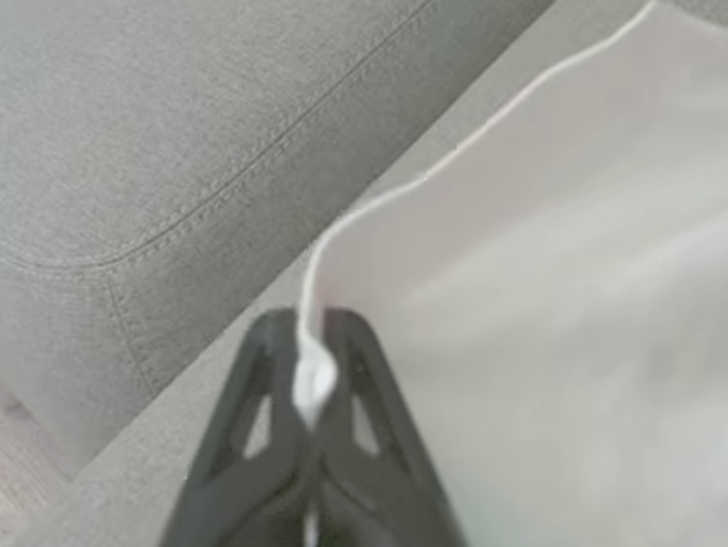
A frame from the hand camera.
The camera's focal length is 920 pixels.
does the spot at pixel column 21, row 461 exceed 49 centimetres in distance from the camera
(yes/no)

Yes.

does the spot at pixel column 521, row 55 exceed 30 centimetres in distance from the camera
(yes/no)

Yes.

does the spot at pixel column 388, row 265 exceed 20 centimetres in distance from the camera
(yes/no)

No.

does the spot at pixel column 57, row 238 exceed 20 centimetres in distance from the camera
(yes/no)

Yes.

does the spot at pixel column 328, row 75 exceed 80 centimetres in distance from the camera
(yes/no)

No.

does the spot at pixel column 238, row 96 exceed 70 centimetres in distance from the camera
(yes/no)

No.

